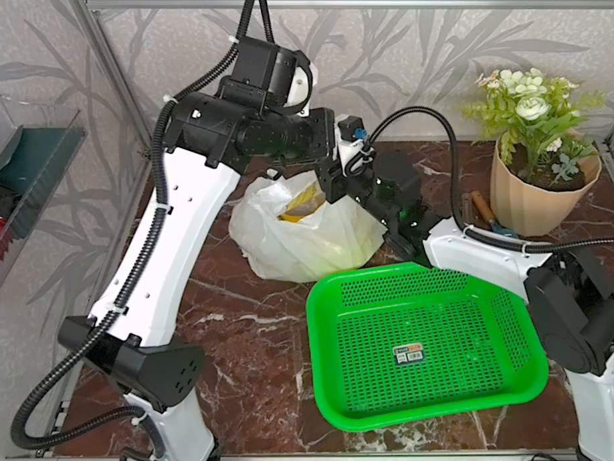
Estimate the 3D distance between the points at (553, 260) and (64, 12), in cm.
96.3
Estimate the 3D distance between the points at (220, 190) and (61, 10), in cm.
70.7
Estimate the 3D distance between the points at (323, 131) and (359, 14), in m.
0.488
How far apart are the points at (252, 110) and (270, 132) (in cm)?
4.0
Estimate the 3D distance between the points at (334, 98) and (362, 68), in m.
0.102
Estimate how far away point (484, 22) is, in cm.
102.9
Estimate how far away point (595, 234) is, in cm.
105.9
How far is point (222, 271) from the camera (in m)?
0.998
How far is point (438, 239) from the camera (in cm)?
67.0
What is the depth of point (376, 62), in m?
1.106
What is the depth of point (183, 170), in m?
0.462
